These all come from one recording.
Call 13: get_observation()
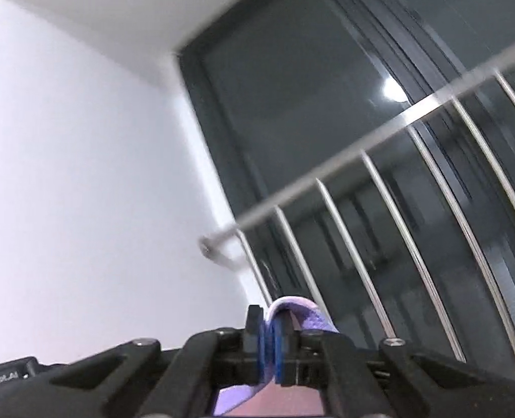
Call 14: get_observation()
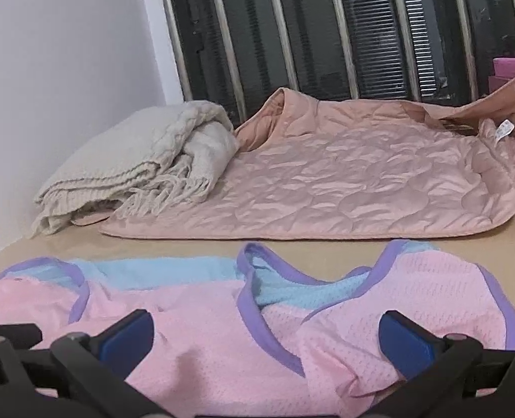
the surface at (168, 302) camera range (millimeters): 254
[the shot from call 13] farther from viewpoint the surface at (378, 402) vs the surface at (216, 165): surface at (216, 165)
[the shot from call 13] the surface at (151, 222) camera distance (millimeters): 973
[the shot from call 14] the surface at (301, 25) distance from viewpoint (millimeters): 780
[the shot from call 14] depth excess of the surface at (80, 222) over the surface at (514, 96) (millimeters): 107
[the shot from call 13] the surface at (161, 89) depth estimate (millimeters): 1373
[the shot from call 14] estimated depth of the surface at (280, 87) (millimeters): 843
